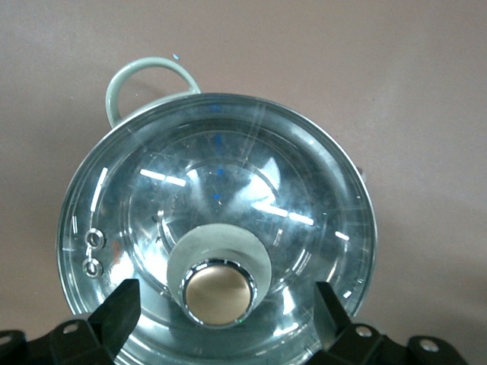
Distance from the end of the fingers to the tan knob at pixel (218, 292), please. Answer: The tan knob at pixel (218, 292) is 0.6cm away.
